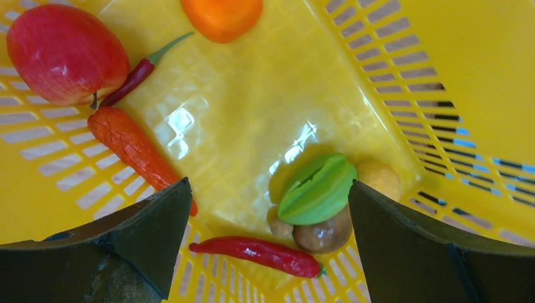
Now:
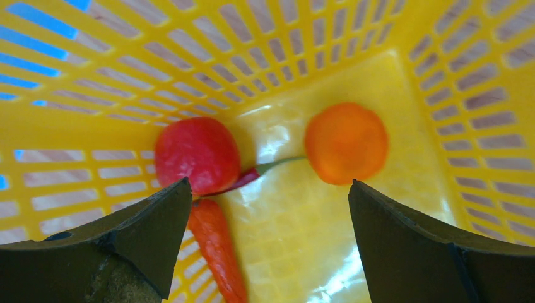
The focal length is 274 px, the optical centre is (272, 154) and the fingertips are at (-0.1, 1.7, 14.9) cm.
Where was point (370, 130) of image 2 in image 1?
out of view
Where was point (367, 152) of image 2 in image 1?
out of view
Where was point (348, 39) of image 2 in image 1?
out of view
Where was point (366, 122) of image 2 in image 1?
out of view
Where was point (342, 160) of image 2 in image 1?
[221, 4]
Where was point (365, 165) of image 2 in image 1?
[244, 4]
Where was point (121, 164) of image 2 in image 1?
out of view
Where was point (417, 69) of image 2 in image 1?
out of view
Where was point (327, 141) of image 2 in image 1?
out of view
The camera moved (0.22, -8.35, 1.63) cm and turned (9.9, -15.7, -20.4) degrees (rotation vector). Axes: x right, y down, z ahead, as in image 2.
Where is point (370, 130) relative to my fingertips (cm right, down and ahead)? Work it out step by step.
In image 1: out of view, so can't triangulate
Depth by eye ≈ 22.1 cm
Right of the camera = (x - centre x) · depth / focal length = (370 - 272) · 22.1 / 274 = 7.9 cm
Down from the camera = (y - centre y) · depth / focal length = (130 - 154) · 22.1 / 274 = -1.9 cm
Offset = (right, down, depth) - fingertips = (7.9, -1.9, 22.1) - (-0.1, 1.7, 14.9) = (8.0, -3.6, 7.2) cm
If I closed now, would that point be between the fingertips? no
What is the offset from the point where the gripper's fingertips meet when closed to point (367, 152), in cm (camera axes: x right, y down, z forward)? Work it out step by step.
In image 1: out of view, so can't triangulate
Depth by eye ≈ 22.1 cm
Right of the camera = (x - centre x) · depth / focal length = (367 - 272) · 22.1 / 274 = 7.7 cm
Down from the camera = (y - centre y) · depth / focal length = (152 - 154) · 22.1 / 274 = -0.2 cm
Offset = (right, down, depth) - fingertips = (7.7, -0.2, 22.1) - (-0.1, 1.7, 14.9) = (7.8, -1.9, 7.2) cm
If I closed now, would that point be between the fingertips? no
